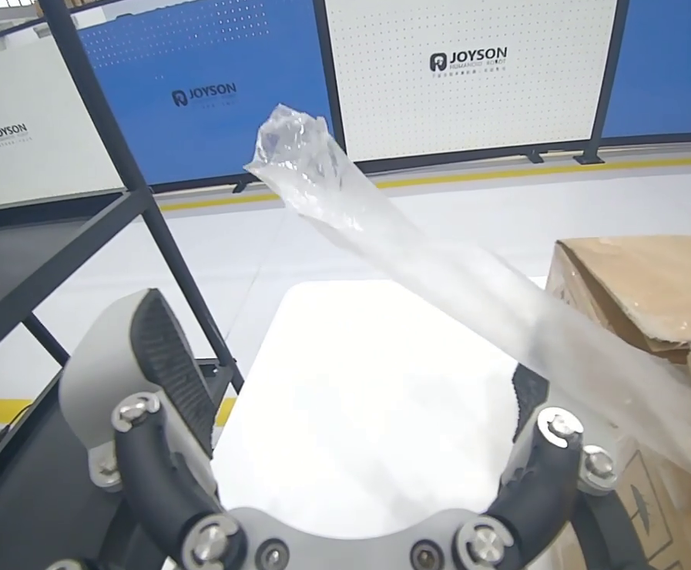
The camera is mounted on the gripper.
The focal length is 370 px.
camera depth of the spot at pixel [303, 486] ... 0.29 m
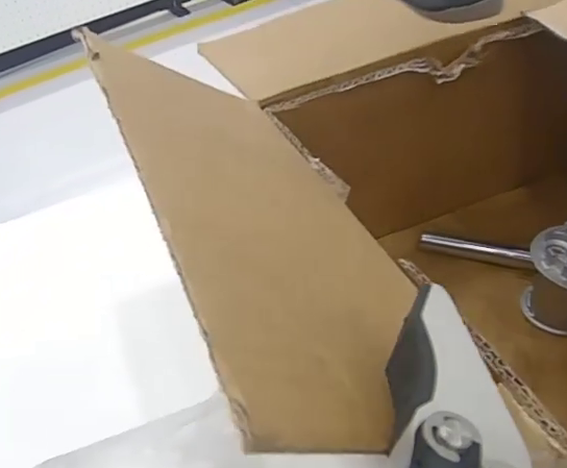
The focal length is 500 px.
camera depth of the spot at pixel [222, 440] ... 0.33 m
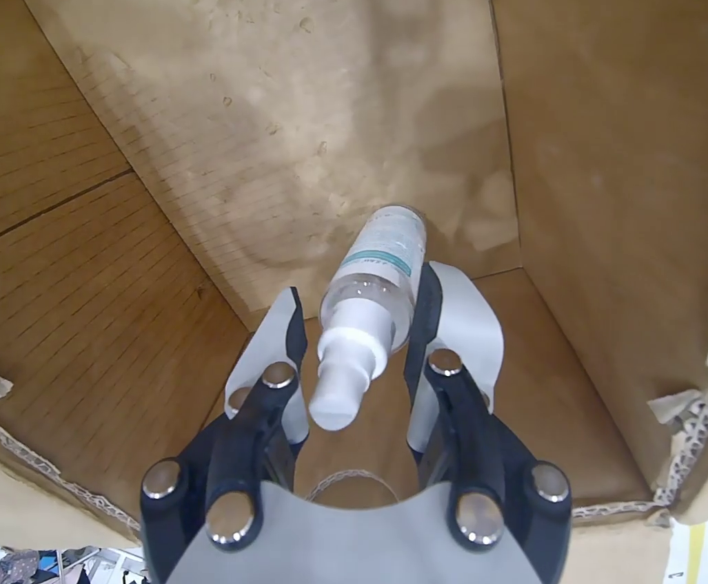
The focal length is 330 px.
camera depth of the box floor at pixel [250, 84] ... 0.18 m
